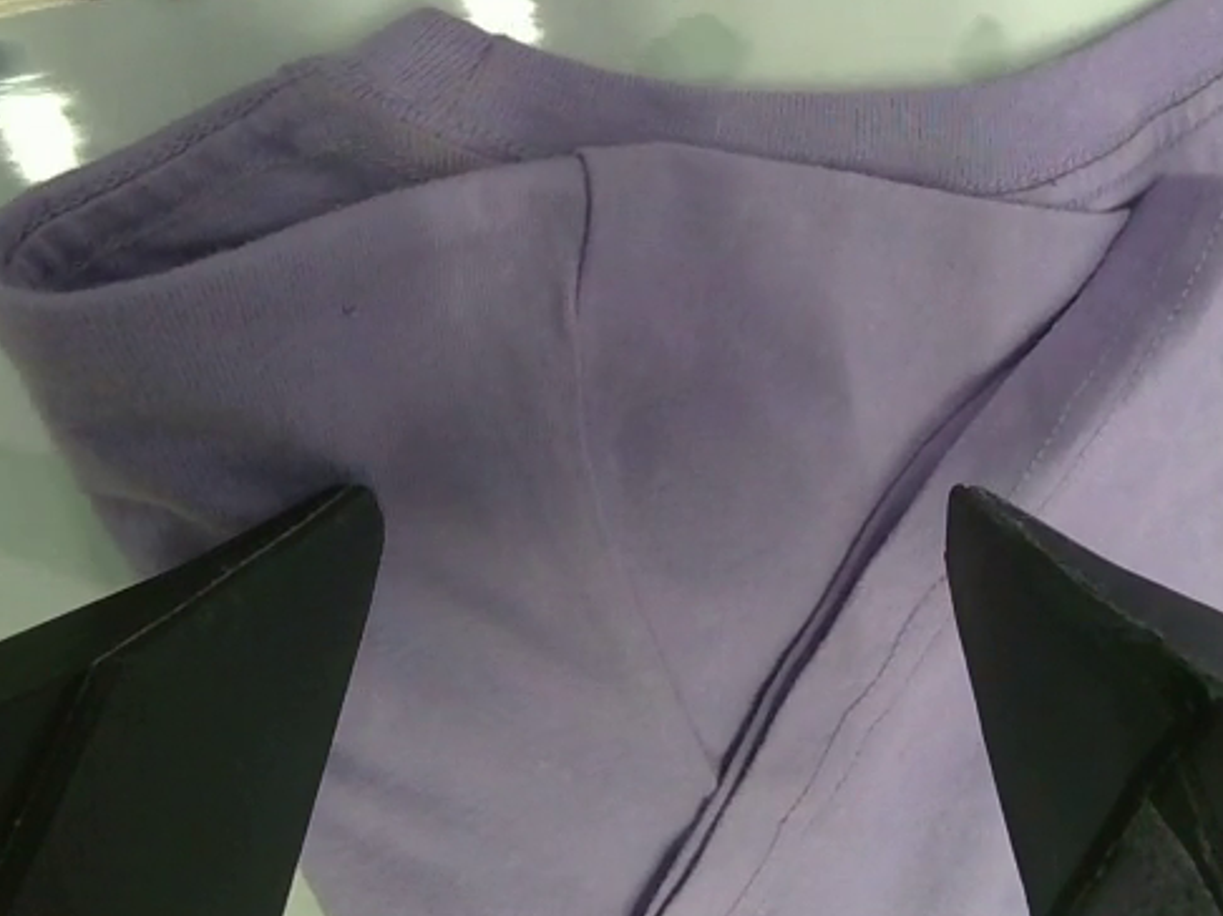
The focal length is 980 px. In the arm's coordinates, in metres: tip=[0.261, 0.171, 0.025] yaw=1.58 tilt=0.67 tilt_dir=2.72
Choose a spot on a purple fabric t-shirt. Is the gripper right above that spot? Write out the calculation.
Purple fabric t-shirt: pixel (663, 353)
Spot straight below the gripper: (634, 478)
Error right in the picture: about 0.005 m
Error up in the picture: about 0.021 m
Picture right, in the arm's axes = (cos(yaw), sin(yaw)) = (cos(1.58), sin(1.58)) = (-0.009, 1.000)
Picture up, in the arm's axes = (-sin(yaw), cos(yaw)) = (-1.000, -0.009)
Move = error right * picture right + error up * picture up = 0.005 * (-0.009, 1.000) + 0.021 * (-1.000, -0.009) = (-0.021, 0.005) m
Goal = tip + move = (0.261, 0.171) + (-0.021, 0.005) = (0.240, 0.176) m
Length of the move = sqrt((-0.021)^2 + 0.005^2) = 0.022 m
Lined up (within 0.02 m)? 0.022 >= 0.02, so no
